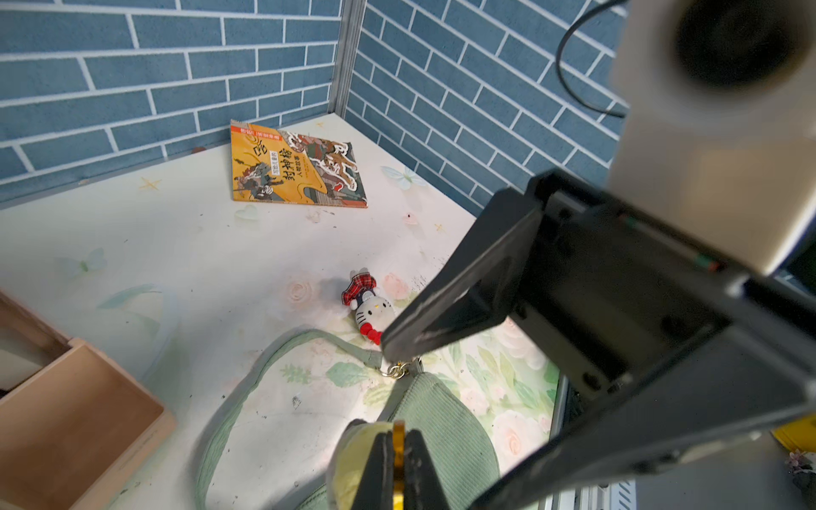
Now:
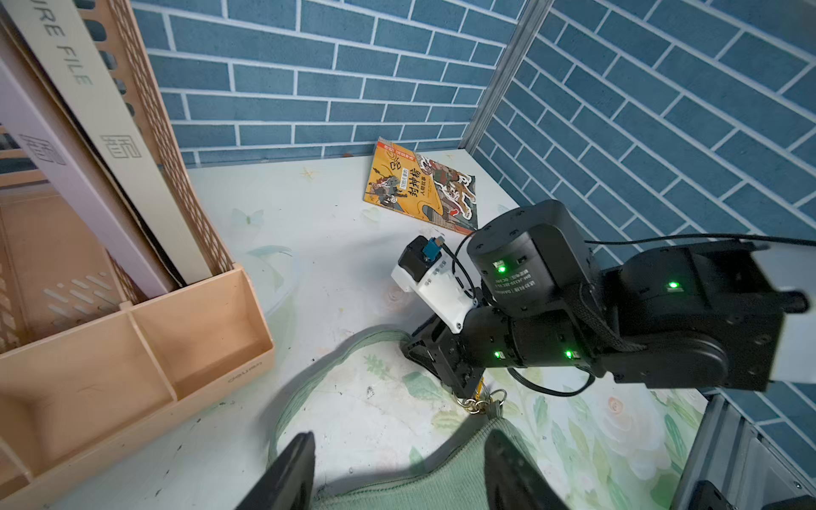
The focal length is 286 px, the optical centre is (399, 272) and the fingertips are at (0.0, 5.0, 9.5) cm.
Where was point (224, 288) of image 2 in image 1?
[68, 372]
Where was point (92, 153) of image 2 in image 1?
out of view
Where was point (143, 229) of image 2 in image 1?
out of view
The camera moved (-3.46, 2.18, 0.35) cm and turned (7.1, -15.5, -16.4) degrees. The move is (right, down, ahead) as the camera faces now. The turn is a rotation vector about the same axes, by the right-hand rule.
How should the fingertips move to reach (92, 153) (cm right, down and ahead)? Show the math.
Same point in image 1: out of view, so can't triangulate
Depth ≈ 16.3 cm
Right of the camera ≈ -17.5 cm
Down from the camera ≈ -6.5 cm
From the fingertips = (right, down, depth) − fingertips = (-17.5, -6.5, 16.3) − (0.0, 5.0, 9.5) = (-17.5, -11.5, 6.8) cm
Between the fingers? no
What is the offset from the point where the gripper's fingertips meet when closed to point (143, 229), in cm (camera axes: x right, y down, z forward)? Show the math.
Same point in image 1: out of view, so can't triangulate
Depth ≈ 20.4 cm
Right of the camera = (x − centre x) × depth ÷ focal length = (143 − 399) × 20.4 ÷ 286 = -18.3 cm
Down from the camera = (y − centre y) × depth ÷ focal length = (229 − 272) × 20.4 ÷ 286 = -3.1 cm
From the fingertips = (right, down, depth) − fingertips = (-18.3, -3.1, 20.4) − (0.0, 5.0, 9.5) = (-18.3, -8.1, 10.9) cm
Between the fingers? no
